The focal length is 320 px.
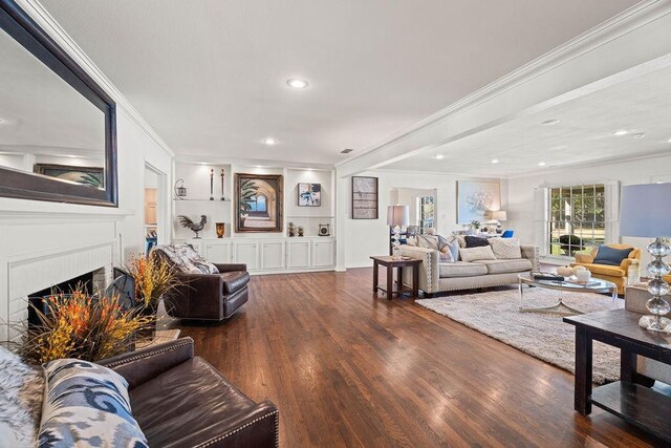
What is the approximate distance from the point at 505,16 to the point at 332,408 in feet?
8.70

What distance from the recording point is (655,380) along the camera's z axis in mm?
2051

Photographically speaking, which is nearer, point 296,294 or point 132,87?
point 132,87

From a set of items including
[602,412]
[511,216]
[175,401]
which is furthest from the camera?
[511,216]

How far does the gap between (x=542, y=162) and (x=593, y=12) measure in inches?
238

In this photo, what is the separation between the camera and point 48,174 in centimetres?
200

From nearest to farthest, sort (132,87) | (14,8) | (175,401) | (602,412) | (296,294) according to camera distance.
(175,401), (14,8), (602,412), (132,87), (296,294)

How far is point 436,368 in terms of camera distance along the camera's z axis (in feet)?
8.48

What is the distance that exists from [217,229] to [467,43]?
546cm

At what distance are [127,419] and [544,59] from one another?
3.16m

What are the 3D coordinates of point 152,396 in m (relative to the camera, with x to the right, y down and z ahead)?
(-0.82, 0.77, 1.44)

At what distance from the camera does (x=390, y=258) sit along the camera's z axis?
504 cm

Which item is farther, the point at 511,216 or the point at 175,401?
the point at 511,216

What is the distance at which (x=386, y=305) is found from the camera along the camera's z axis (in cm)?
443

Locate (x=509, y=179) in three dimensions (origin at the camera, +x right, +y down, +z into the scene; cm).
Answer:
(511, -130, 947)

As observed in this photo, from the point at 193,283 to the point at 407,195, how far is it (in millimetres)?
8285

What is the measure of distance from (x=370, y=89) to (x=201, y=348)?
2871 millimetres

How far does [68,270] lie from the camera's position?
86.7 inches

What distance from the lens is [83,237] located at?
2.41 metres

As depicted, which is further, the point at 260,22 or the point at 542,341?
the point at 542,341

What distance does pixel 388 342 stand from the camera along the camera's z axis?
312 cm

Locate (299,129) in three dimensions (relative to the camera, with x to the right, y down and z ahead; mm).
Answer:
(-492, -1283, 4375)

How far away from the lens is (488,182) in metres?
9.30
